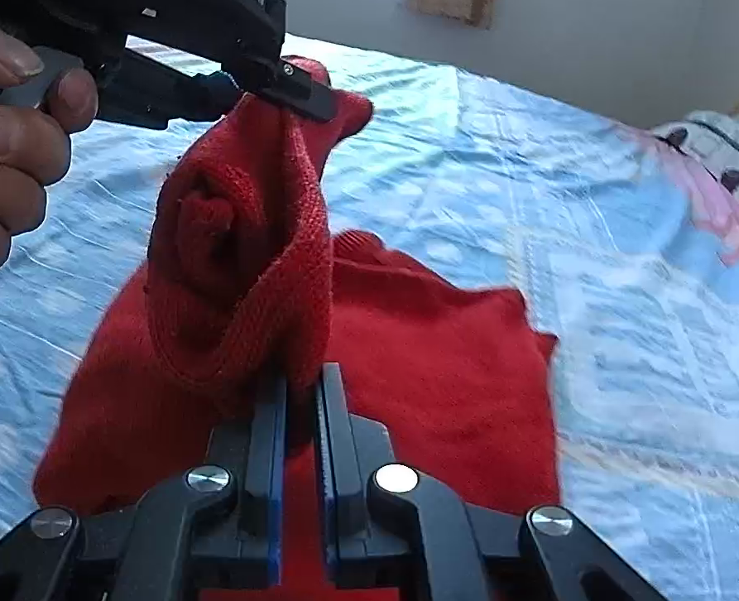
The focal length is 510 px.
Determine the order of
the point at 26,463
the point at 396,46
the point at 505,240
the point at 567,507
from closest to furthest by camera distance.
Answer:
the point at 26,463 < the point at 567,507 < the point at 505,240 < the point at 396,46

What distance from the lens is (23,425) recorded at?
18.1 centimetres

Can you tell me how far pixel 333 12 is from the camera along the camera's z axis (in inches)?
75.42

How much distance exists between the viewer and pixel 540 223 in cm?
49.0

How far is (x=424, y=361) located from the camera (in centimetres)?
26.1

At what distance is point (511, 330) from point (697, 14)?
2.252 metres

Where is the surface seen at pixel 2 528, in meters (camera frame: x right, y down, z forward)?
(-0.132, 0.092, 0.141)

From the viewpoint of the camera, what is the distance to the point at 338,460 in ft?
0.293

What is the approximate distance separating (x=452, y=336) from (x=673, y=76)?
2180 millimetres

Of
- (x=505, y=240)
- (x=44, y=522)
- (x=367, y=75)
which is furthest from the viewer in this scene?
(x=367, y=75)

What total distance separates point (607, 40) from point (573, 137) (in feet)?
4.291

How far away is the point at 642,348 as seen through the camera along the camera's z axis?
13.75 inches

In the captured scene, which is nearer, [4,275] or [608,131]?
[4,275]

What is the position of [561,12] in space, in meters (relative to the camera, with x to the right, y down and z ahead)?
(0.830, -1.125, 1.729)

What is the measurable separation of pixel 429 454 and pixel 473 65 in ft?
6.675

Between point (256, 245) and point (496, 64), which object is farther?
point (496, 64)

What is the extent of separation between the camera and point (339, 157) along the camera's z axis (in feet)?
1.694

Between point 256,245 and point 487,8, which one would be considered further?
point 487,8

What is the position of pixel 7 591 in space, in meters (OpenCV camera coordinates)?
(-0.048, 0.044, 0.050)

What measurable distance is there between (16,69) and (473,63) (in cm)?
209.7

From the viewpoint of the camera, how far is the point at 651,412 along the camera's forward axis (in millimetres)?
296

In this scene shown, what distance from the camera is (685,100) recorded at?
1.797 meters

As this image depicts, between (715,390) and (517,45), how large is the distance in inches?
74.71
